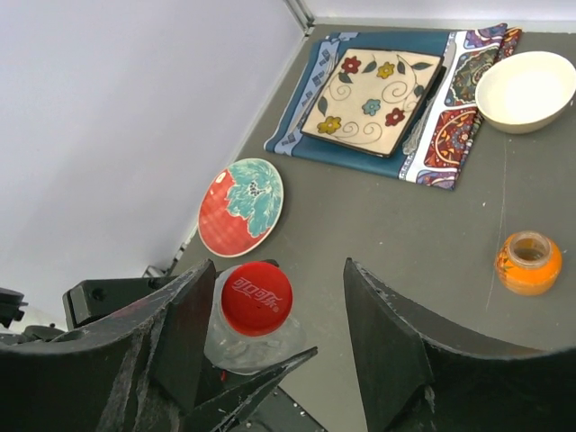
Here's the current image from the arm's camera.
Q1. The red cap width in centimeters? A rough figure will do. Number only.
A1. 3

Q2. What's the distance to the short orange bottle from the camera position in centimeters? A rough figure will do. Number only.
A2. 39

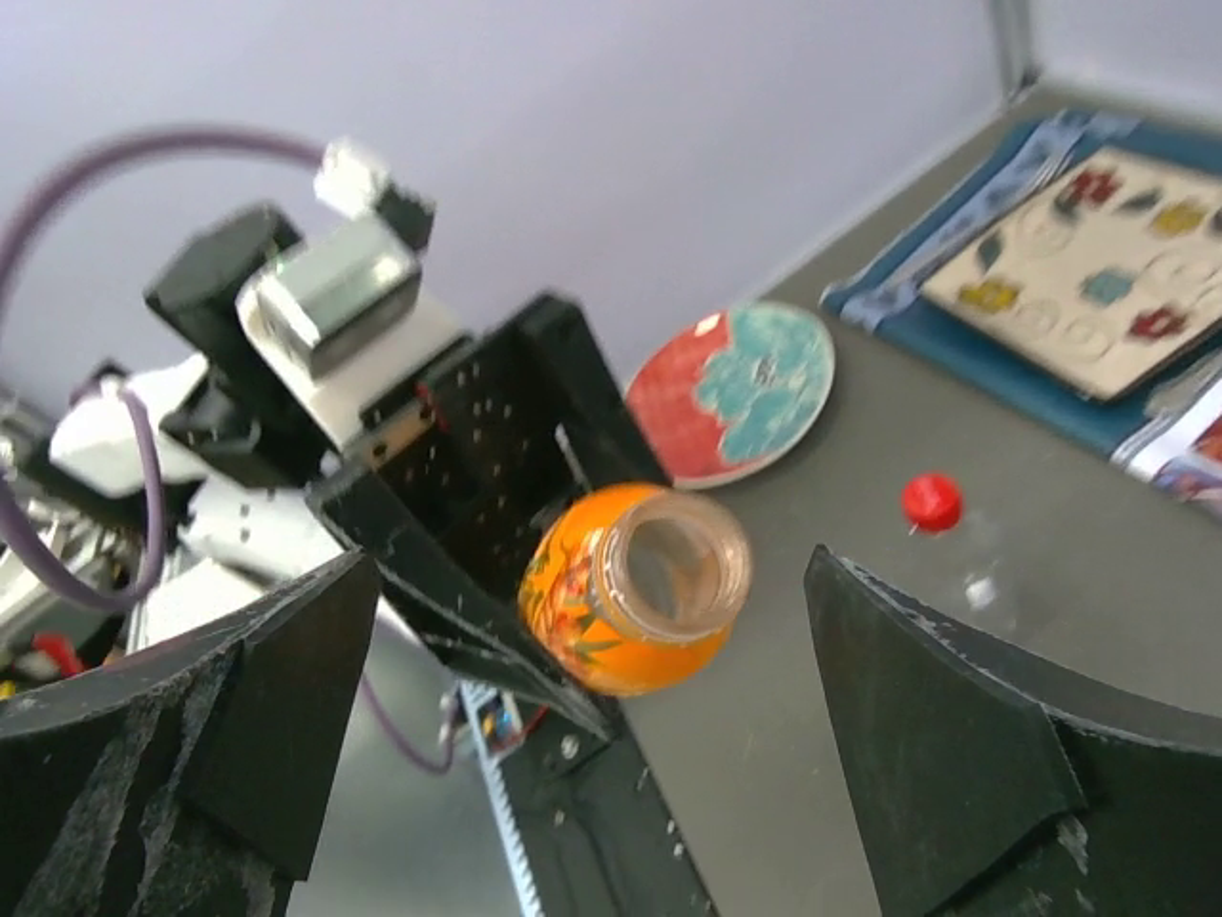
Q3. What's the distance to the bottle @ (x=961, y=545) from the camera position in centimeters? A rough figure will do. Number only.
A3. 41

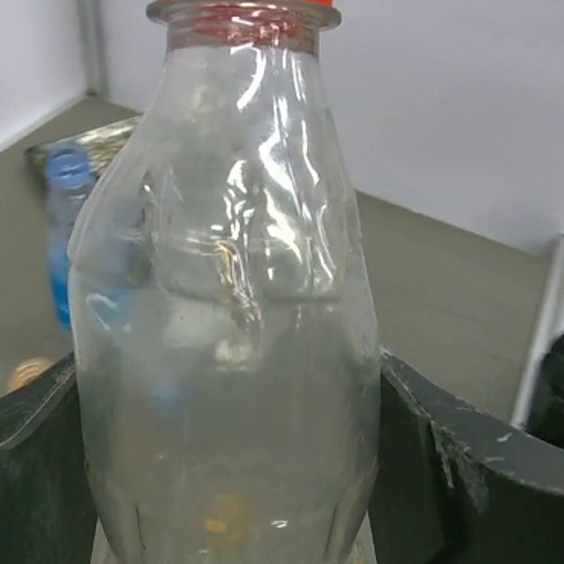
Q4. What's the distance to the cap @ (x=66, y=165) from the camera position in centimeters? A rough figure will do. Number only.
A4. 45

